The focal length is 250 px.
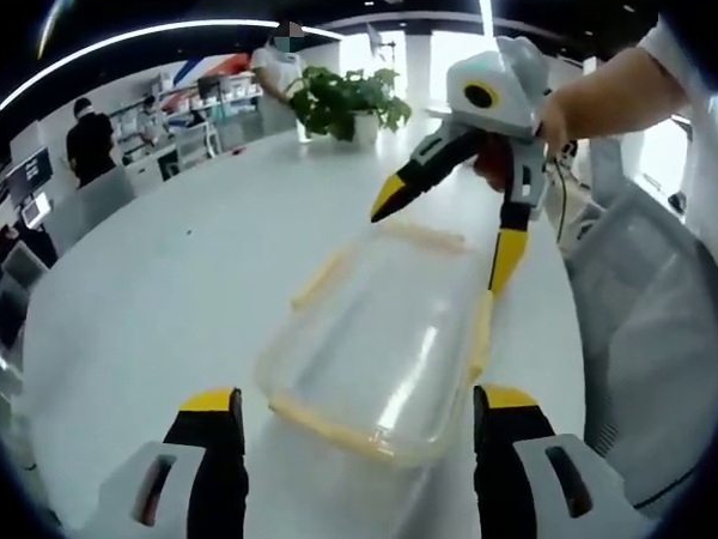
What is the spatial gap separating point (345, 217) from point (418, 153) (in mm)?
186

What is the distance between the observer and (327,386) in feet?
0.59

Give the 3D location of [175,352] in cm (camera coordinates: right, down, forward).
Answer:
(-18.4, 8.3, 19.5)

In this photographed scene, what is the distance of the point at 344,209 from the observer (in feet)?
1.33

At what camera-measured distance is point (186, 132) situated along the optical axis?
193.1 cm

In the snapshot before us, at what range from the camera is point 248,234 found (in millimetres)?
356

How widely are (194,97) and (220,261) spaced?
16.954ft

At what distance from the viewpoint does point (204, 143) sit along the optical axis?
85.91 inches

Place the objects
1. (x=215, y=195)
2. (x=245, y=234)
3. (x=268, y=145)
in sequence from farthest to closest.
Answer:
(x=268, y=145) > (x=215, y=195) > (x=245, y=234)

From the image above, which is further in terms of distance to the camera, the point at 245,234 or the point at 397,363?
the point at 245,234

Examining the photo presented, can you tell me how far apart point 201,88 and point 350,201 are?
3.79 metres

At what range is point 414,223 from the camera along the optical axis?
36.6cm

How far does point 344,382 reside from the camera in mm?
181

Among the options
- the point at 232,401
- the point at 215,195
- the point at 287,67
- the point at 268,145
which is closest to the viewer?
the point at 232,401

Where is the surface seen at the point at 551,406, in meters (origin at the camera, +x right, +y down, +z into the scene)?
(0.163, 0.116, 0.146)

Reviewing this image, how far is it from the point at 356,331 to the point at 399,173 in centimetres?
14.9

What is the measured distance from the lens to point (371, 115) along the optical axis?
645mm

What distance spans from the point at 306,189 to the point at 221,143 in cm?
226.1

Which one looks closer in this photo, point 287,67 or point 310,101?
point 310,101

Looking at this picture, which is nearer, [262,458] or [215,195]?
[262,458]

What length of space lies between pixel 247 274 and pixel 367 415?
0.693 ft

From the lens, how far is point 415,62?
3.94 meters

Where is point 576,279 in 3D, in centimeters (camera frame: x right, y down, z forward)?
(31.7, 1.4, 27.0)
